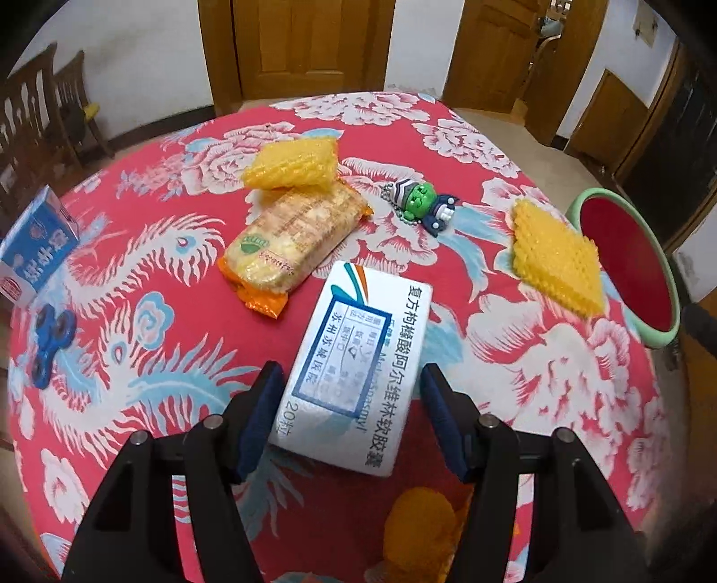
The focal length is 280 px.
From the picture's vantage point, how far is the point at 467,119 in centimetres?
145.0

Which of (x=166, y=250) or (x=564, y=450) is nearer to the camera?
(x=564, y=450)

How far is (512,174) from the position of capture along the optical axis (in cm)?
22.1

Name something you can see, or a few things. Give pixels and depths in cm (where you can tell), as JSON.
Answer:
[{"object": "blue fidget spinner", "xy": [51, 343]}, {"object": "red flowered tablecloth", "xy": [148, 251], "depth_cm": 15.2}, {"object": "milk carton", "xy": [33, 249]}, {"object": "green toy keychain", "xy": [424, 202], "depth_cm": 16.3}, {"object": "white medicine box", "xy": [359, 363], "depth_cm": 10.9}, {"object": "orange cracker pack", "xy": [291, 242], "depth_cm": 13.4}]

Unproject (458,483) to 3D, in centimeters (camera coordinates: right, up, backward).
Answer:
(4.9, -8.8, -10.2)

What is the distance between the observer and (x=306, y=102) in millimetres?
265

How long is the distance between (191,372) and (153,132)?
1.963 metres

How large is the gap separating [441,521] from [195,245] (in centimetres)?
20.0

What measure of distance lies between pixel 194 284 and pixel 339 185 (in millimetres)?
108

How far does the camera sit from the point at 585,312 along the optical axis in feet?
0.460

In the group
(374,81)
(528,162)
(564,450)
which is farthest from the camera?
(528,162)

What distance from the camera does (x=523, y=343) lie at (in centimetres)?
13.7

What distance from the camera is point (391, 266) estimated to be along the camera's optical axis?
6.13 inches

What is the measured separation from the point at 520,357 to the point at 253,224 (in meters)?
0.165

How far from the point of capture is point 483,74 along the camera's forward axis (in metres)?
1.311

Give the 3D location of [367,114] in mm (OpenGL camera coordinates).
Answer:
(13, 198, -254)

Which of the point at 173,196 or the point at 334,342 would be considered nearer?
the point at 334,342

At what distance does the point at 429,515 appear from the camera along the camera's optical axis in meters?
0.079
